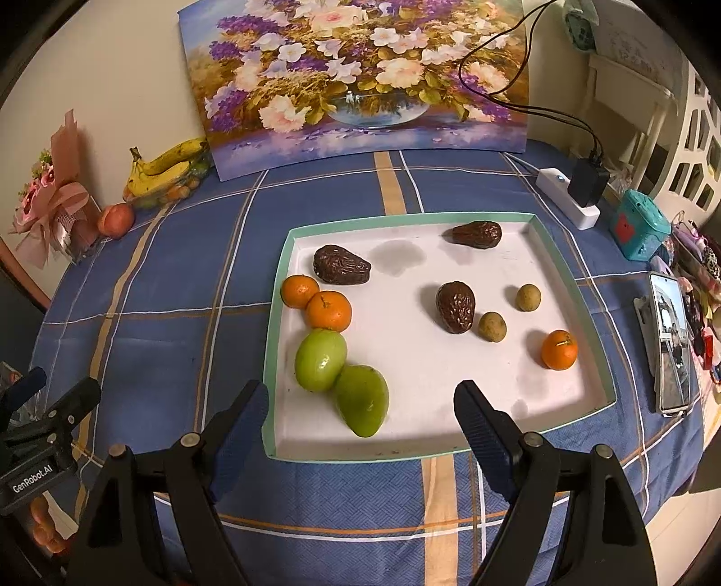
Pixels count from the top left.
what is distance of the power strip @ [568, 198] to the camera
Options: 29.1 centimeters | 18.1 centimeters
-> 29.1 centimeters
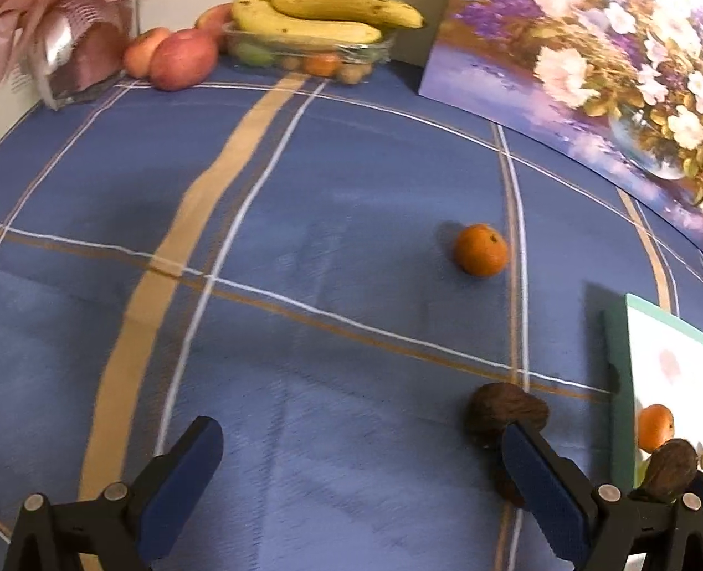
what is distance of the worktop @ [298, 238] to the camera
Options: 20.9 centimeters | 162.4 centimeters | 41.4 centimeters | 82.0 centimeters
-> 20.9 centimeters
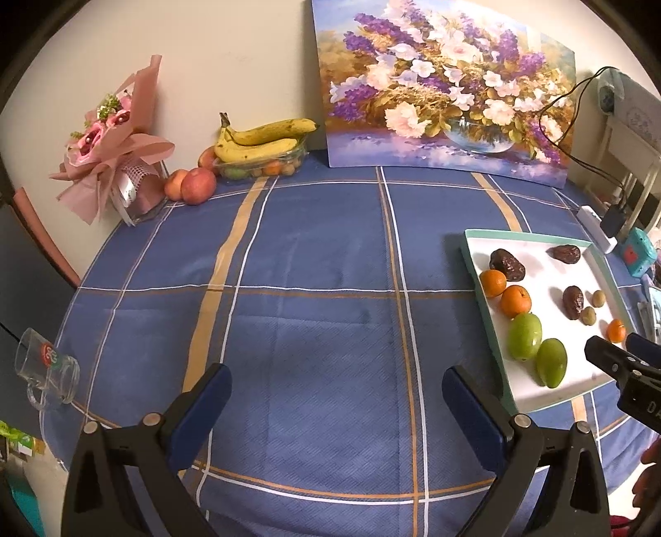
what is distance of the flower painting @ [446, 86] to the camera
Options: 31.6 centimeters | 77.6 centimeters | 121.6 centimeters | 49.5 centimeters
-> 31.6 centimeters
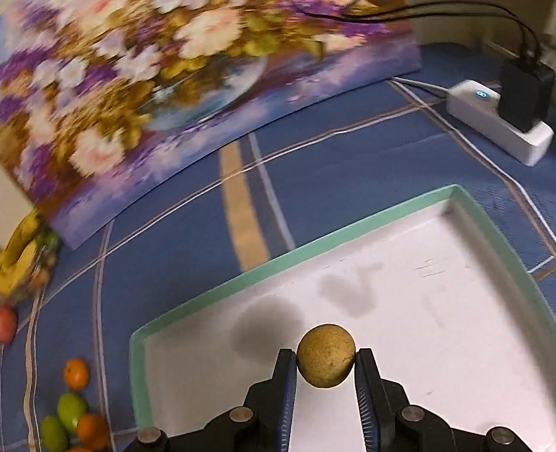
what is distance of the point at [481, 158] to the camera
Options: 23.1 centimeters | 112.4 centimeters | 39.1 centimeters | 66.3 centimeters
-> 23.1 centimeters
